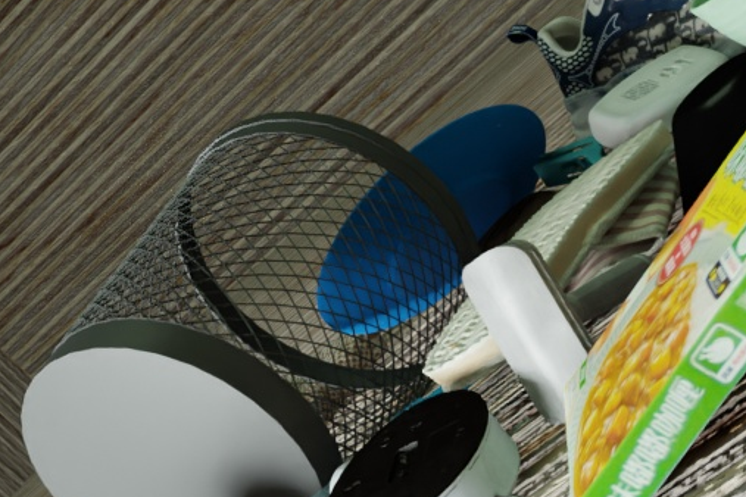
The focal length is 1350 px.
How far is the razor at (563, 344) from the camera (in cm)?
68.4
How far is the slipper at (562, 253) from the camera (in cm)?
79.2
